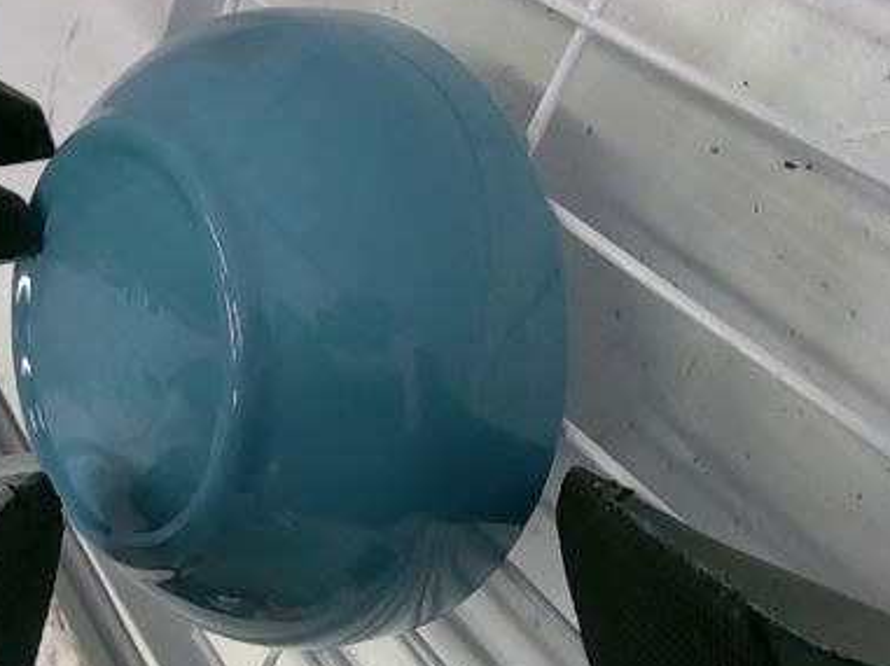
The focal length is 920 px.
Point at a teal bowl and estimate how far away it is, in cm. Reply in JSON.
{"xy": [288, 307], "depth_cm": 11.9}
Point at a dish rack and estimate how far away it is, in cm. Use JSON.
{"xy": [751, 5], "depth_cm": 15.5}
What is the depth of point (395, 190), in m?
0.124
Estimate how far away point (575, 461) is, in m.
0.186
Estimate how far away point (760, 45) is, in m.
0.154
